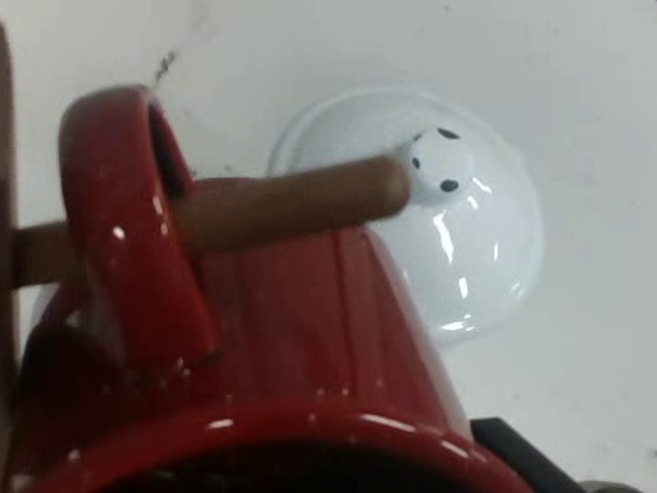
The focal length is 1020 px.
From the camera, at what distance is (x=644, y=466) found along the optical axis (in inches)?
19.13

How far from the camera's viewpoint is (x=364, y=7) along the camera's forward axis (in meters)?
0.56

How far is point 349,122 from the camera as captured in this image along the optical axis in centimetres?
38.3

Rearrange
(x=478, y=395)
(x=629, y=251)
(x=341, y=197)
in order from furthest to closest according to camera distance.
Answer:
(x=629, y=251) > (x=478, y=395) > (x=341, y=197)

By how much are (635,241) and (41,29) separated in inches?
12.51

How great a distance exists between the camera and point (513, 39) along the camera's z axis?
0.58m

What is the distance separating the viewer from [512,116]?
55.4 centimetres

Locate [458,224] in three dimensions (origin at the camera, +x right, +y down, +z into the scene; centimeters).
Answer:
(4.5, -0.8, 36.0)

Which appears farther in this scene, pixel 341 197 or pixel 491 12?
pixel 491 12

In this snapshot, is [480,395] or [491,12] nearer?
[480,395]

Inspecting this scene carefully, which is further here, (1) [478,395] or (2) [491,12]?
(2) [491,12]

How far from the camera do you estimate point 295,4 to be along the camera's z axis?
0.55 meters

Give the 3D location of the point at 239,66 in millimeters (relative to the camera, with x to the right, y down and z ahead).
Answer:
(-45, -90, 517)

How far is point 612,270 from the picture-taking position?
0.53m

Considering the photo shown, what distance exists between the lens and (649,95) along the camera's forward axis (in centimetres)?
58.8

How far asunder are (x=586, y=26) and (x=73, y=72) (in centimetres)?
29.2

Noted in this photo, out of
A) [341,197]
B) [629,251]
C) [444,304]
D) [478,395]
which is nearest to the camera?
[341,197]

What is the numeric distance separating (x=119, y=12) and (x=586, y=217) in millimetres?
260

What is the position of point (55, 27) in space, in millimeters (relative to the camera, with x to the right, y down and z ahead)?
(-131, -105, 496)

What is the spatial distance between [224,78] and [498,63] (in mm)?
156

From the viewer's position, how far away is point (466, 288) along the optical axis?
363 millimetres

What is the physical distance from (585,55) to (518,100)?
5.7cm

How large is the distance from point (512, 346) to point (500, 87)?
0.493 ft
